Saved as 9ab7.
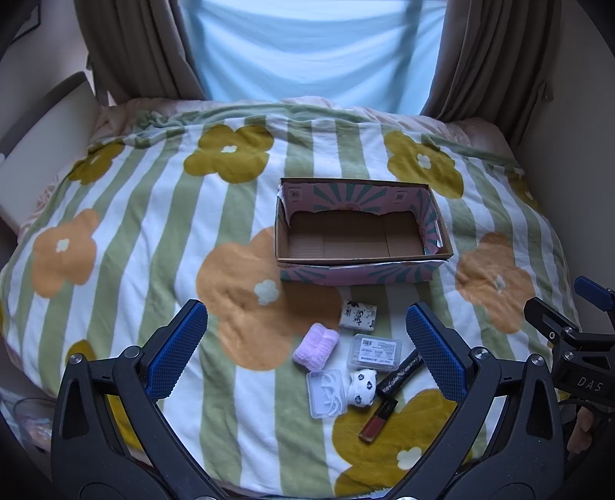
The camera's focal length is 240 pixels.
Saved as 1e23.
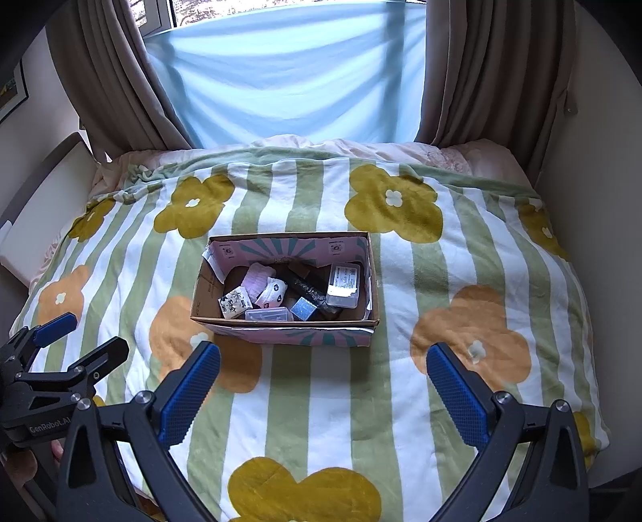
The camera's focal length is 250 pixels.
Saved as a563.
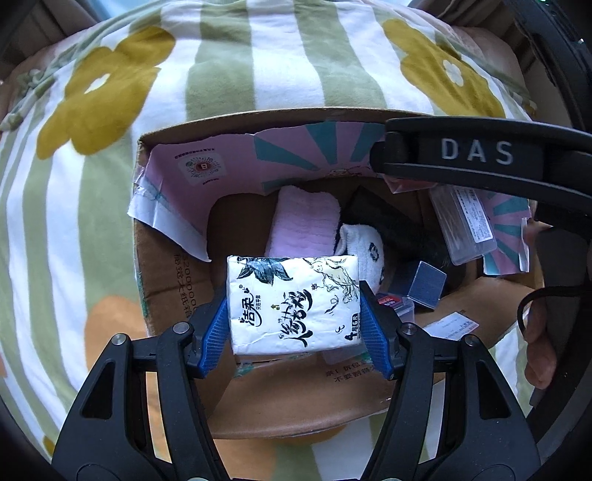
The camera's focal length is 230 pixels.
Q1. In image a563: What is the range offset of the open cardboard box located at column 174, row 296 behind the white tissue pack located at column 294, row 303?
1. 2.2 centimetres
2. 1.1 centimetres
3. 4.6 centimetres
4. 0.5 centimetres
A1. 1

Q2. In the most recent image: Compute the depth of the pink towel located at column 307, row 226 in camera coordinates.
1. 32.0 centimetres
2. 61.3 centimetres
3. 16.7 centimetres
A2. 3

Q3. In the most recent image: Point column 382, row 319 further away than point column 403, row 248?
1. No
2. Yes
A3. 1

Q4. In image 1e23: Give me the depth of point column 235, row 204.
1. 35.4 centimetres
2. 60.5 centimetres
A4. 2

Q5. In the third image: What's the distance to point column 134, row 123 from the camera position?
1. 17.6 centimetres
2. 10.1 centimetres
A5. 1

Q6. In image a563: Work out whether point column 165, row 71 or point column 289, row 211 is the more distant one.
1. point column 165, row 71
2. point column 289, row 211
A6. 1

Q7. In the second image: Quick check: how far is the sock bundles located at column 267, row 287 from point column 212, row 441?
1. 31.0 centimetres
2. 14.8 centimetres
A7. 1

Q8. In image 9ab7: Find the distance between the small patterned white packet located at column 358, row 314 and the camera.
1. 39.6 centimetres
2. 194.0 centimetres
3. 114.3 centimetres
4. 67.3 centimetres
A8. 1

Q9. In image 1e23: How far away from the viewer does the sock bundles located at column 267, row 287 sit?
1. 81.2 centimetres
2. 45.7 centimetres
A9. 2

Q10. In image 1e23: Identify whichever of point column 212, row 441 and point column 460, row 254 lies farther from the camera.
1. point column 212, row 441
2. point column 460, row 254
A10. 2

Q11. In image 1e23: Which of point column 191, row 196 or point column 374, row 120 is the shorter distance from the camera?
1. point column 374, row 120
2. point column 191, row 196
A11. 2

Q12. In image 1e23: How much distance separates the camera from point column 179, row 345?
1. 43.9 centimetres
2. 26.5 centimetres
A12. 1

